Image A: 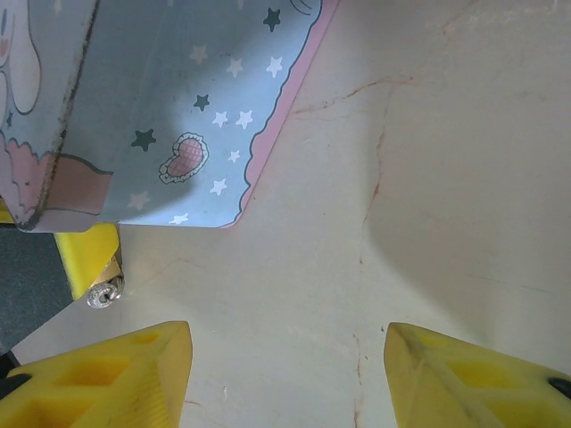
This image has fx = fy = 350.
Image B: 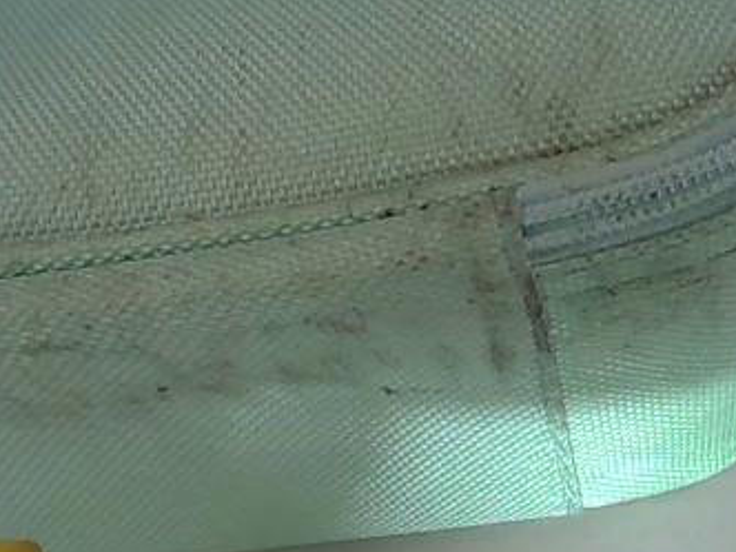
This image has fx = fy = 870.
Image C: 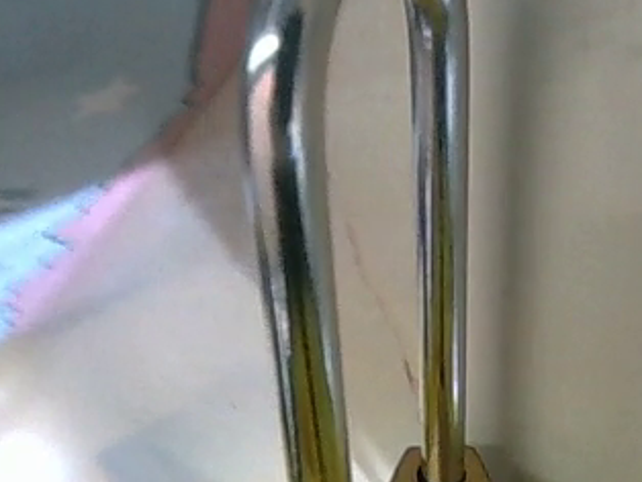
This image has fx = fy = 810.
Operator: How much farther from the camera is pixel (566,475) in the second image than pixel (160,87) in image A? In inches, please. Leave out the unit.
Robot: 2.3
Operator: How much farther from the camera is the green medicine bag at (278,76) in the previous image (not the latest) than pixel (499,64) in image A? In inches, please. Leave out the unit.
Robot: 1.3
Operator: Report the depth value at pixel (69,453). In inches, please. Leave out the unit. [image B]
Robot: 5.5
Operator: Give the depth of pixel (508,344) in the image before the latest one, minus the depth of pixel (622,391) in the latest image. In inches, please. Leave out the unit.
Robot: 2.1
